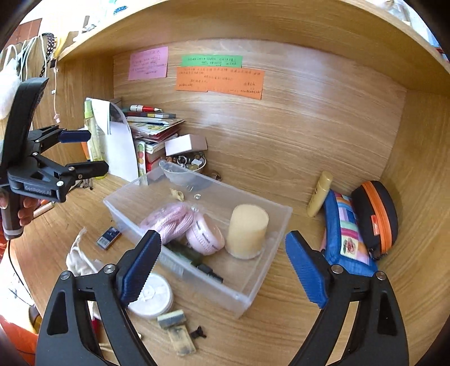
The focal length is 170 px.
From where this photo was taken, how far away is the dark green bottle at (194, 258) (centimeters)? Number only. 21.4
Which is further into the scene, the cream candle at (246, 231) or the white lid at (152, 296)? cream candle
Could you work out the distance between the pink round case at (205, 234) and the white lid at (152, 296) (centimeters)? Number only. 10.8
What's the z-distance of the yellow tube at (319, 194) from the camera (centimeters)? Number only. 31.7
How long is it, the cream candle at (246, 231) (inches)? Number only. 3.3
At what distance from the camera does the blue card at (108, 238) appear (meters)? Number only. 0.249
